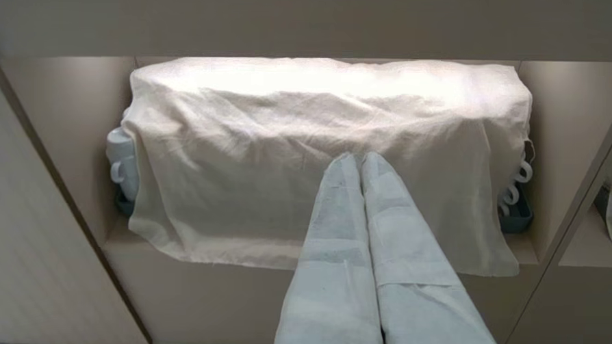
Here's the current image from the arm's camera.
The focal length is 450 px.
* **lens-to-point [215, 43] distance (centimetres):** 54.4
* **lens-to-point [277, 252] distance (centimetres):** 81.4
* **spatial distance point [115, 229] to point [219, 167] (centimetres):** 24.9
